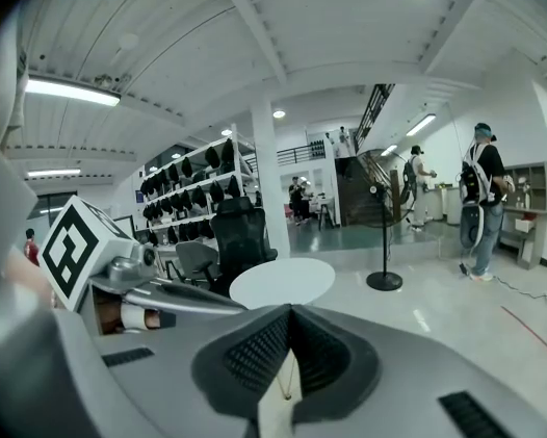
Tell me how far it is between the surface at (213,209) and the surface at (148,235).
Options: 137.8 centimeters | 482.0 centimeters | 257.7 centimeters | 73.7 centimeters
137.8 centimeters
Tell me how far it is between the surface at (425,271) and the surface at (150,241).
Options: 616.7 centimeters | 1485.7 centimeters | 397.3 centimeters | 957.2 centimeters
397.3 centimeters
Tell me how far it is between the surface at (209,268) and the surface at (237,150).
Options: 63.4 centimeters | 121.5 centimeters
121.5 centimeters
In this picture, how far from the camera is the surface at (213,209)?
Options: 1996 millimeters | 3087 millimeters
1996 millimeters
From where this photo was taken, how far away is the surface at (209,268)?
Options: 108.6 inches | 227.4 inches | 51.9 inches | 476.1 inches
51.9 inches
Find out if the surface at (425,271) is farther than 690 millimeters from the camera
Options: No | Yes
Yes
